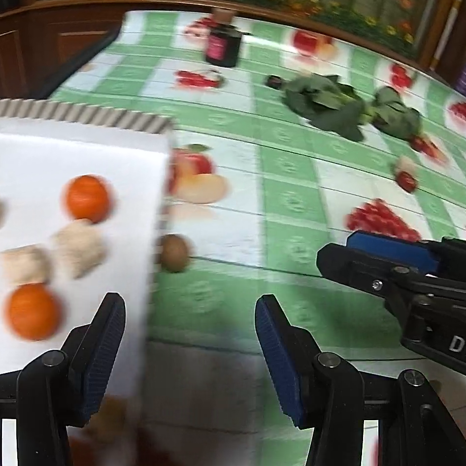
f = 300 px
If two balls were rolled at equal speed straight from the camera, one to the dark jar and one to the brown kiwi, which object would be hit later, the brown kiwi or the dark jar?
[a] the brown kiwi
[b] the dark jar
b
Suppose the brown kiwi and the dark jar traded spots. Would the brown kiwi then be farther from the camera than the dark jar?
[a] yes
[b] no
a
